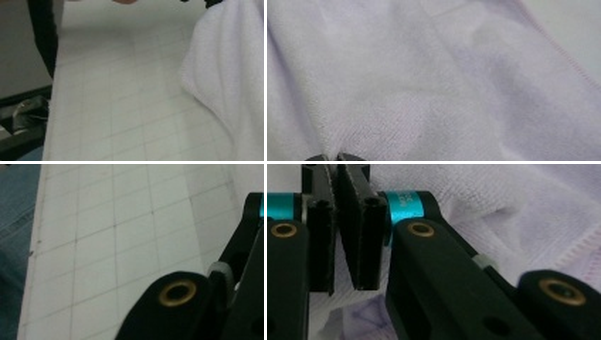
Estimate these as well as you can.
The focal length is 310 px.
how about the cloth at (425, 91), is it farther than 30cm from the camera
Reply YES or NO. NO
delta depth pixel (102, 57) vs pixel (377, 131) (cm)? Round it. 16cm
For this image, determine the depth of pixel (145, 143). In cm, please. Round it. 22cm
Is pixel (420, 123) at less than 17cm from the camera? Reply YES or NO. YES
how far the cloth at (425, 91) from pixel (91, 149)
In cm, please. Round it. 23cm
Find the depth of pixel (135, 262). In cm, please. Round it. 17cm
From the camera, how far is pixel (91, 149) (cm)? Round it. 22cm
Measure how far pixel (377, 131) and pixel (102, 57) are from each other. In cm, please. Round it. 29cm
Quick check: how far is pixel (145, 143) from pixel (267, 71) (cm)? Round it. 11cm
